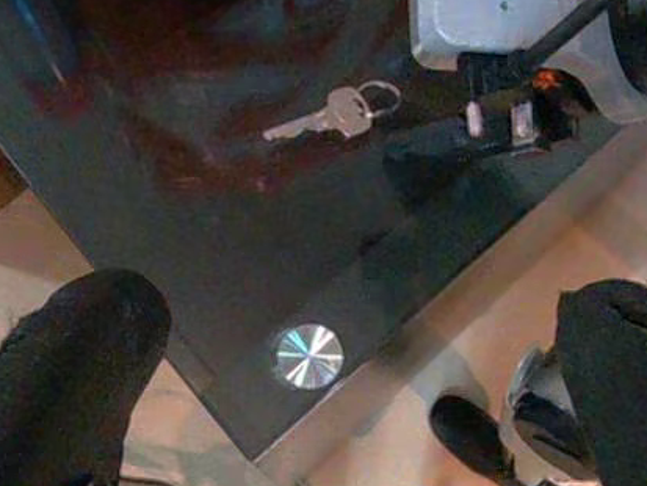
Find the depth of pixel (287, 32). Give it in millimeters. 355 mm
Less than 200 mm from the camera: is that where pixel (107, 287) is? Yes
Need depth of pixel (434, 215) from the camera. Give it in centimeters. 31.0 cm
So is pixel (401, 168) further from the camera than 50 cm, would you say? No
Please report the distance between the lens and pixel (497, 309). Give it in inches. 34.1 in
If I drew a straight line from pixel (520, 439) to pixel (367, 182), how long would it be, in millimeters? 295 mm
